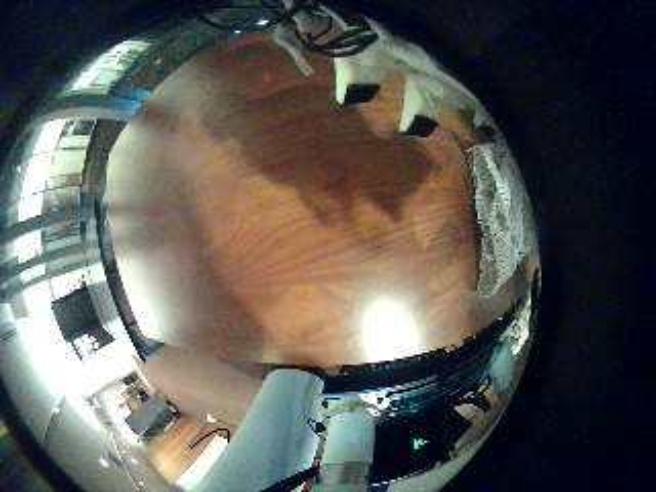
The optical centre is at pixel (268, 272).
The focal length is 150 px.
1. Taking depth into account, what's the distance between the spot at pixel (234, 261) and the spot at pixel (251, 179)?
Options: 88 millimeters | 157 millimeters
88 millimeters
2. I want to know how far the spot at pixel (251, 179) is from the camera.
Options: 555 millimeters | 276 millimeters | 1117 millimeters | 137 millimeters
137 millimeters
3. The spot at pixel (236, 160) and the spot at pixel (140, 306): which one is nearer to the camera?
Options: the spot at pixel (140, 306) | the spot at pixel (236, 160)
the spot at pixel (236, 160)
